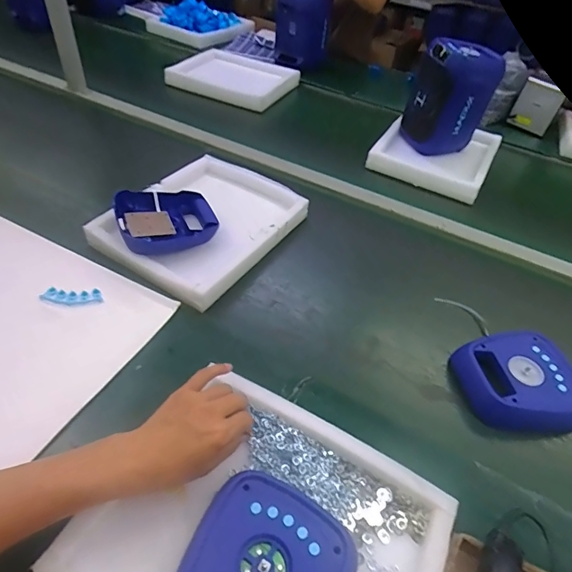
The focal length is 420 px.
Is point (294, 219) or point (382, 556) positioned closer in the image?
point (382, 556)

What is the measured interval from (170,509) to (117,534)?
0.057 meters

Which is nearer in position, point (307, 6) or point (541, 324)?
point (541, 324)

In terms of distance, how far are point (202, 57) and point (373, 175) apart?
80.2cm

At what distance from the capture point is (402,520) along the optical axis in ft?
1.573

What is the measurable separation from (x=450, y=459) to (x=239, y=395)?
0.991ft

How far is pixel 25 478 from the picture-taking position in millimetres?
397

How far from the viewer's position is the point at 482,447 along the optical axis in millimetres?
579

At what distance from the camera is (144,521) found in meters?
0.459

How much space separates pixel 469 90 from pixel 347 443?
0.899 m

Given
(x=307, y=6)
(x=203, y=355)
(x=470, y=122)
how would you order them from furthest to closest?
(x=307, y=6)
(x=470, y=122)
(x=203, y=355)

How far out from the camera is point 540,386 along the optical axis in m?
0.616

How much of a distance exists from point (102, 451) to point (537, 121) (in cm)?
141.3

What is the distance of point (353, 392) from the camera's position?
628 mm

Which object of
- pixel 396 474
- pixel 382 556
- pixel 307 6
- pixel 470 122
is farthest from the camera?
pixel 307 6

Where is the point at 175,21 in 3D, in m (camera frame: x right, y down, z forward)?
(-0.425, -1.014, 1.601)

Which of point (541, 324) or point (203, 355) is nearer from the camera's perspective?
point (203, 355)

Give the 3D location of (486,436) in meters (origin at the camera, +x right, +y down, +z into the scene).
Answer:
(0.286, 0.214, 0.593)

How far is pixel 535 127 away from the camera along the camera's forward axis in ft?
4.132

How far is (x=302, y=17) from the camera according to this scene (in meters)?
1.435

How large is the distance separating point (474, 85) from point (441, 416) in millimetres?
806

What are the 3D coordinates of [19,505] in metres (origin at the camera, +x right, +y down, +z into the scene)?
(-0.245, 0.201, 0.383)

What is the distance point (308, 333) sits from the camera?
2.313 feet
